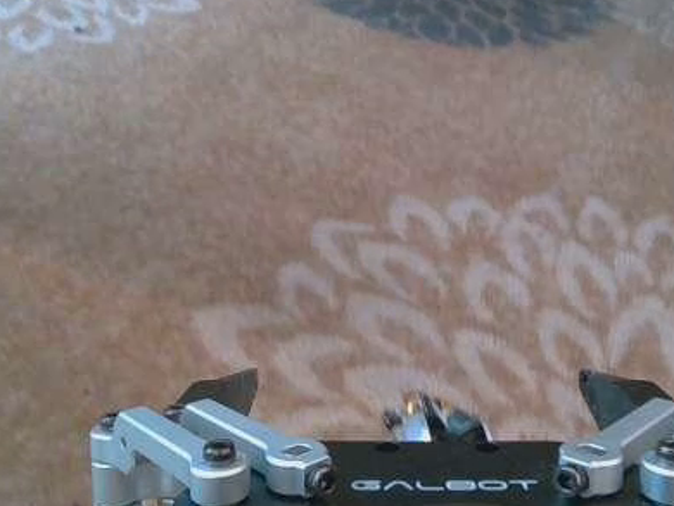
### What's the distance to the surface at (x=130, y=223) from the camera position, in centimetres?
Approx. 43.1 cm.

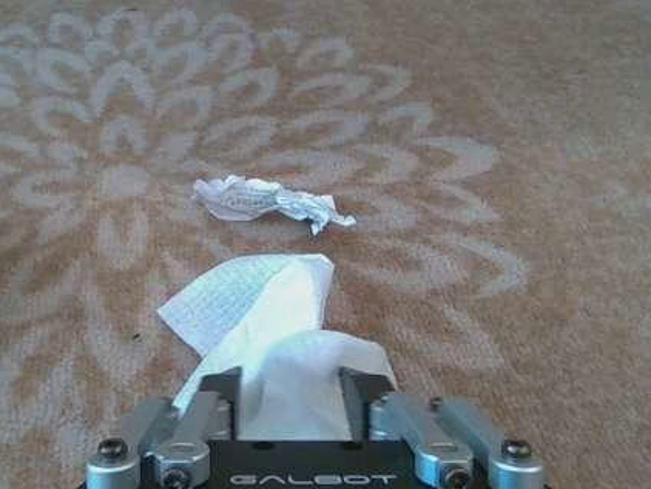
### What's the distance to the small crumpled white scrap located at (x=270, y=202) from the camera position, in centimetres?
Approx. 33.2 cm.

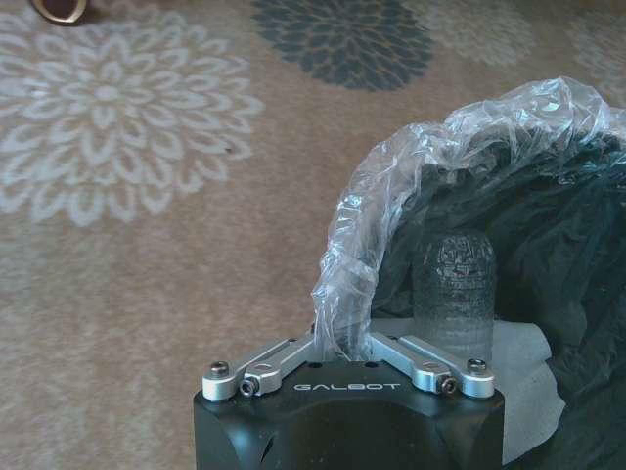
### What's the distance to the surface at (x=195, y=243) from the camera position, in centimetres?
Approx. 49.8 cm.

